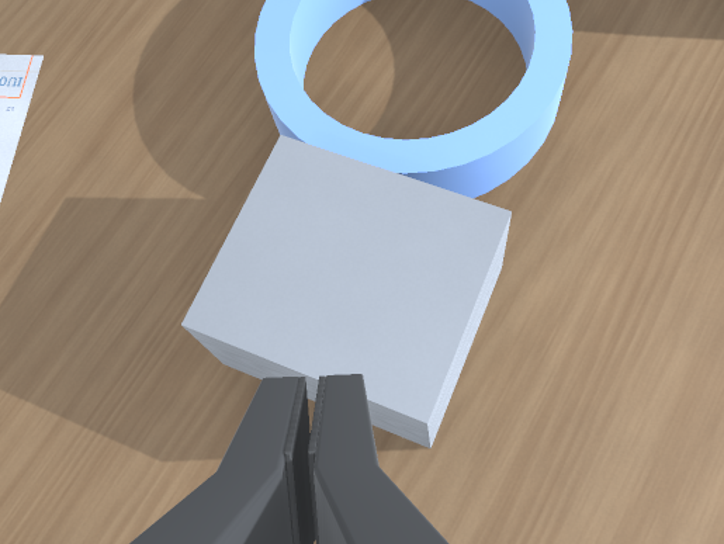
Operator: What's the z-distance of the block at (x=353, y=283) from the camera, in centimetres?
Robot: 19.0 cm
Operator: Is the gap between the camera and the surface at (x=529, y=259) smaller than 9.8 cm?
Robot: no
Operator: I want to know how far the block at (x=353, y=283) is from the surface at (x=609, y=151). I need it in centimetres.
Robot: 10.3 cm
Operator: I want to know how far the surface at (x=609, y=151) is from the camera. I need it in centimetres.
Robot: 23.9 cm
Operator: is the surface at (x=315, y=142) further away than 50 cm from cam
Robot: no
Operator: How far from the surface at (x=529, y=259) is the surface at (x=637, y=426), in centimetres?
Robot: 5.8 cm
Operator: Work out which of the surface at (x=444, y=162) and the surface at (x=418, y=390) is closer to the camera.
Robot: the surface at (x=418, y=390)
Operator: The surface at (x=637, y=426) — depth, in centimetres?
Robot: 20.7 cm
